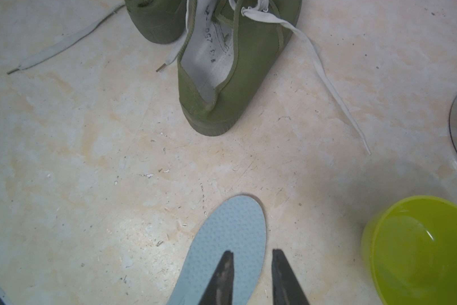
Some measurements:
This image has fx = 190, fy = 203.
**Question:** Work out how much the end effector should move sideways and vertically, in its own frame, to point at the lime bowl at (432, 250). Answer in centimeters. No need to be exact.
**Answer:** 19 right, 10 down

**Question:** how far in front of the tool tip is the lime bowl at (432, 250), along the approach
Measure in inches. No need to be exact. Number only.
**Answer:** 3

